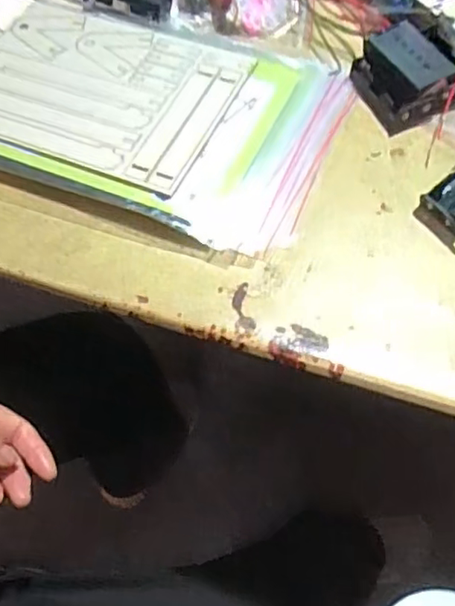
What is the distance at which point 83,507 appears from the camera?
0.895 metres

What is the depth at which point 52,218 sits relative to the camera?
1.218 ft

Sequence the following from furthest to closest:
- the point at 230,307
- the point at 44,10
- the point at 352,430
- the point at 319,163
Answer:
the point at 352,430
the point at 44,10
the point at 319,163
the point at 230,307

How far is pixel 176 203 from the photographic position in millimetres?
353

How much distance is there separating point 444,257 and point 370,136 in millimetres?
100

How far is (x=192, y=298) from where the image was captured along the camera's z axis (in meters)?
0.337

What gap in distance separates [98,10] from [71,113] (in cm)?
10.5

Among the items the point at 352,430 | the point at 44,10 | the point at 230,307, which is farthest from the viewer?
the point at 352,430

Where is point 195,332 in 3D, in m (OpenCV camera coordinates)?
(-0.018, 0.018, 0.330)

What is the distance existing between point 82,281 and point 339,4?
0.285 metres

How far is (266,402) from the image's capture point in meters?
0.978

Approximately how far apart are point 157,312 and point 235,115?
14.2 centimetres

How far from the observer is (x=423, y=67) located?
39.8cm

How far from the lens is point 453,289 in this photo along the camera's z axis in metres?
0.335

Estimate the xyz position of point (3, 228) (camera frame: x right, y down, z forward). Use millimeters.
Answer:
(-139, -44, 368)

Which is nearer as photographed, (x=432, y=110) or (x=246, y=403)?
(x=432, y=110)

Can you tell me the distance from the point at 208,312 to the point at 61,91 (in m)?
0.187

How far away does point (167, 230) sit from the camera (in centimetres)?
35.6

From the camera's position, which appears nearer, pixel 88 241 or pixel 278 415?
pixel 88 241

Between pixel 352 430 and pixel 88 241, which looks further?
pixel 352 430

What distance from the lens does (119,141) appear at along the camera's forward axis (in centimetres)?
37.4

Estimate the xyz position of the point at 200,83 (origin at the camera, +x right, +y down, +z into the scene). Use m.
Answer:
(-0.018, -0.140, 0.404)

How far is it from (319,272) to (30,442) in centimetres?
24.3
